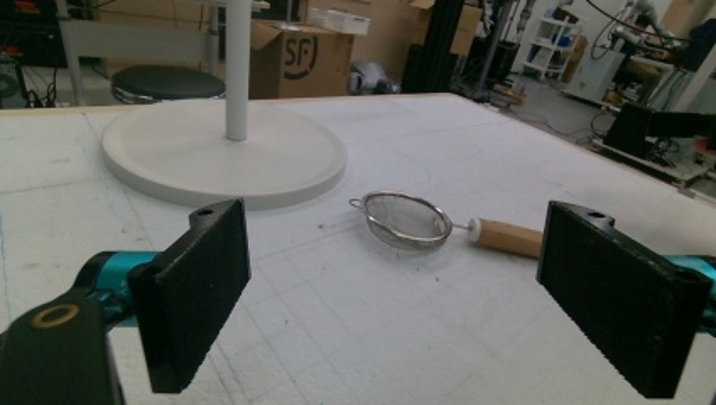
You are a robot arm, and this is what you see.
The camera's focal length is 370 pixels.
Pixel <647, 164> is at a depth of 257 centimetres.
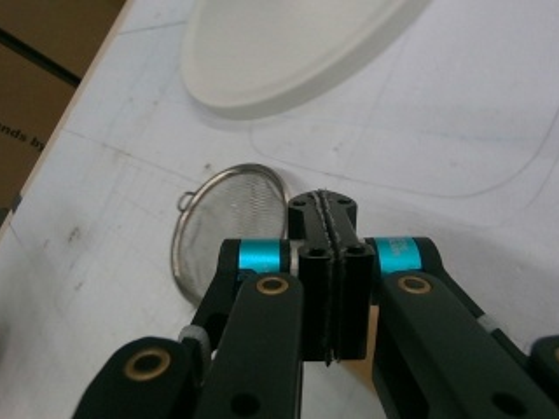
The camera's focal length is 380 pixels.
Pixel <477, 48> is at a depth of 14 centimetres.
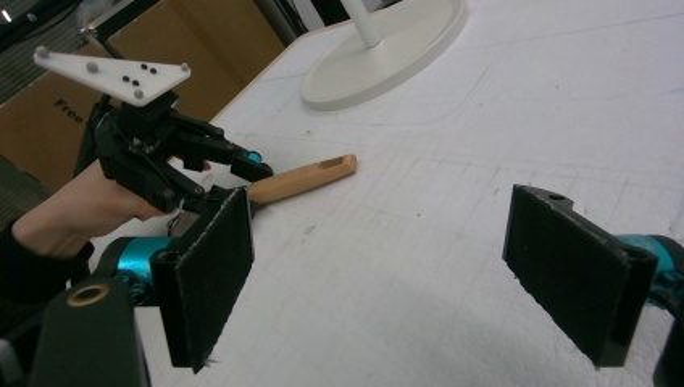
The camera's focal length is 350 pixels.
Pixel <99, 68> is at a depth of 25 centimetres.
